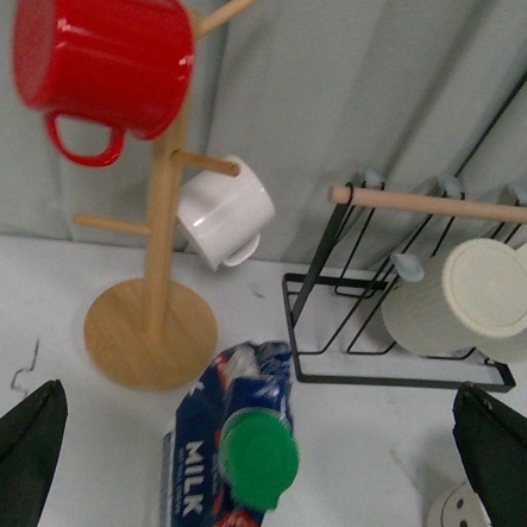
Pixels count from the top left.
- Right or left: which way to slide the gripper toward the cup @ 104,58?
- Left.
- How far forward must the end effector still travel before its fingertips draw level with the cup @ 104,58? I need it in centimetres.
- 16.0 centimetres.
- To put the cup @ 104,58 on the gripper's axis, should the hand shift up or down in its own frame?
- Up.
